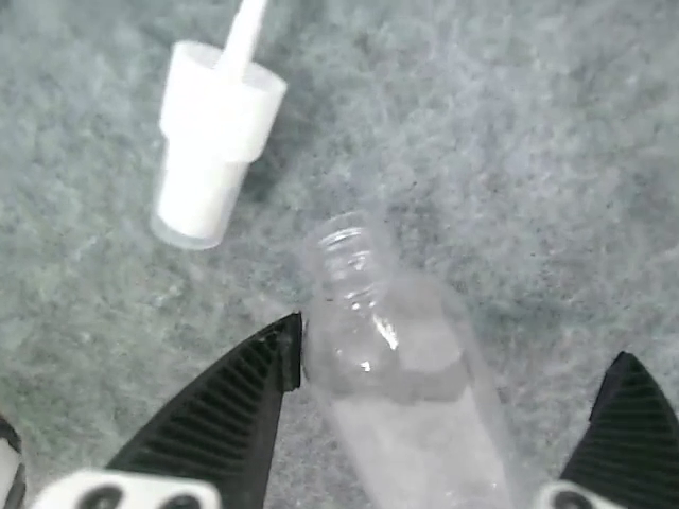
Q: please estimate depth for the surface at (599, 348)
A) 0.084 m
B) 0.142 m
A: B
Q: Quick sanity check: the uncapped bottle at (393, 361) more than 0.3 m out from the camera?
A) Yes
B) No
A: B
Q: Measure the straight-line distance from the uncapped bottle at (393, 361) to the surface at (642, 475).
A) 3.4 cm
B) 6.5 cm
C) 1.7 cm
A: B
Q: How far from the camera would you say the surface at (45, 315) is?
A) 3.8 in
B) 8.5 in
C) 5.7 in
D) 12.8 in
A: C
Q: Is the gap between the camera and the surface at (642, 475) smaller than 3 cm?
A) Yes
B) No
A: B
